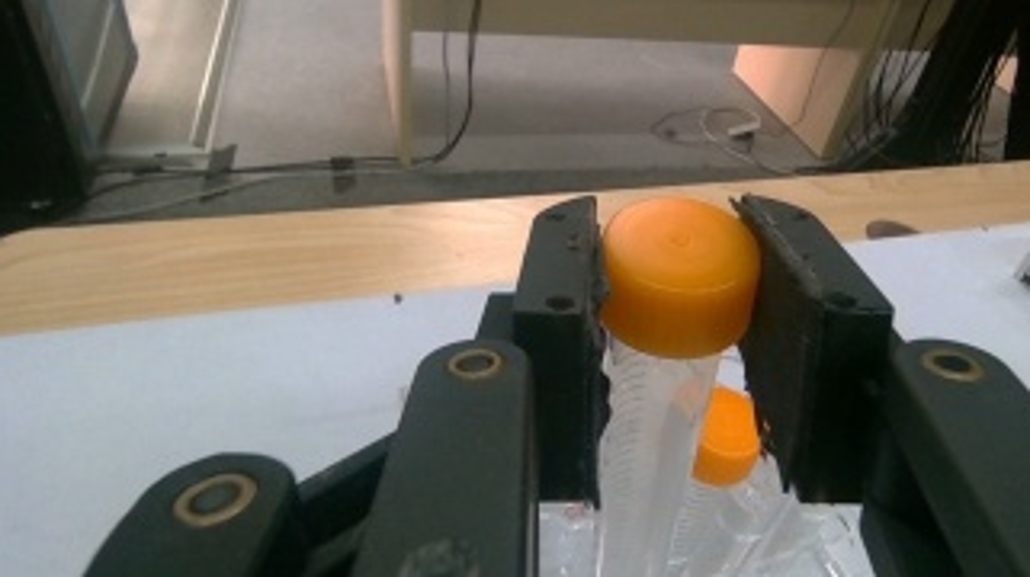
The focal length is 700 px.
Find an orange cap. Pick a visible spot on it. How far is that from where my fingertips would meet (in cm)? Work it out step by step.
Where the fingertips would meet: at (657, 259), depth ~ 11.2 cm
Orange cap: at (678, 248), depth ~ 10.0 cm
Forward = object depth - fingertip depth = 10.0 - 11.2 = -1.2 cm
Right of the fingertips ~ 0.2 cm
Down from the fingertips ~ -0.2 cm
Distance = sqrt(forward**2 + right**2 + down**2) = sqrt((-1.2)**2 + 0.2**2 + (-0.2)**2) = 1.2 cm
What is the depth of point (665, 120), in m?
2.012
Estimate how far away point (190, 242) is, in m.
0.380
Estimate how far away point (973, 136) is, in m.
1.523
